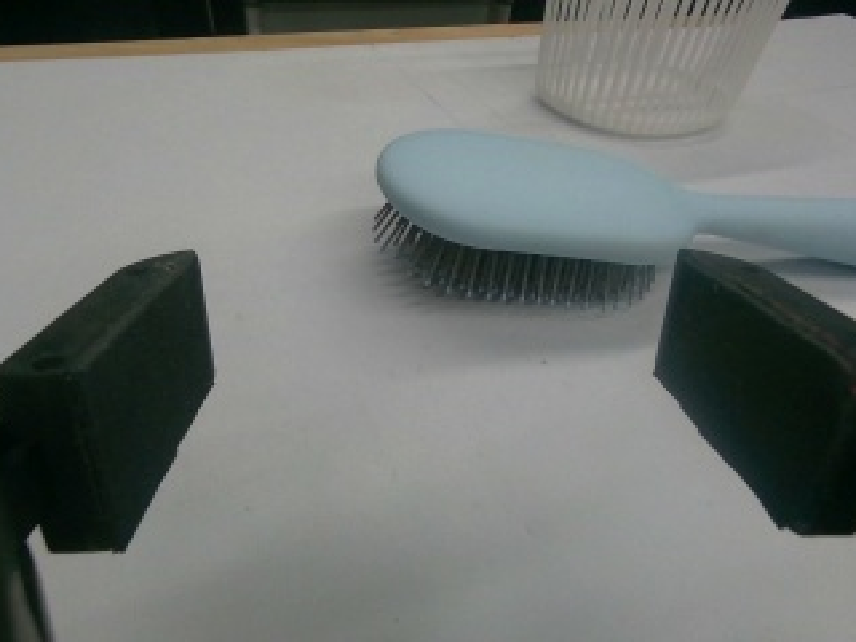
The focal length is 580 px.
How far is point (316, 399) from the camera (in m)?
0.176
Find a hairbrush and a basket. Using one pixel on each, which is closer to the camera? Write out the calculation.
Hairbrush: pixel (592, 204), depth ≈ 19.9 cm
Basket: pixel (651, 60), depth ≈ 30.7 cm
Compare the depths: 19.9 < 30.7
Answer: hairbrush
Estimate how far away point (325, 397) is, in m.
0.177
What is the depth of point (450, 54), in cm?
42.4
